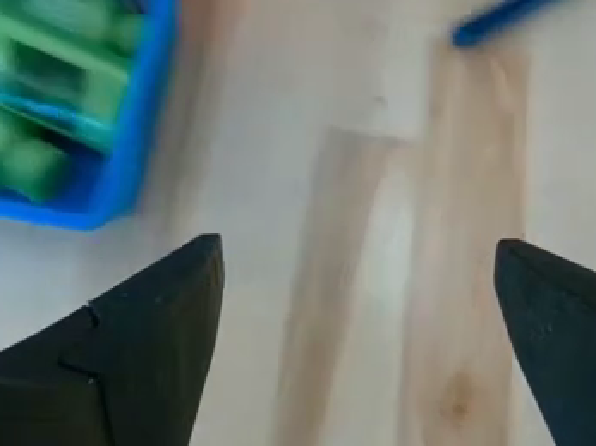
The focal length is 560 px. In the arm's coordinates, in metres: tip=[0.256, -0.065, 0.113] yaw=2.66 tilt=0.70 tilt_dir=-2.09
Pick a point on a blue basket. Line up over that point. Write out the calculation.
Blue basket: at (143, 62)
Where the gripper would land: (327, 314)
Error right in the image ≈ -0.066 m
Error up in the image ≈ 0.082 m
Image right, in the arm's axes = (cos(yaw), sin(yaw)) = (cos(2.66), sin(2.66)) = (-0.886, 0.463)
Image up, in the arm's axes = (-sin(yaw), cos(yaw)) = (-0.463, -0.886)
Move = error right * image right + error up * image up = -0.066 * (-0.886, 0.463) + 0.082 * (-0.463, -0.886) = (0.021, -0.103) m
New position = tip + move = (0.256, -0.065) + (0.021, -0.103) = (0.277, -0.168) m
Distance to move = sqrt(0.021^2 + (-0.103)^2) = 0.105 m
Lined up before the move (within 0.02 m)? 0.105 >= 0.02, so no
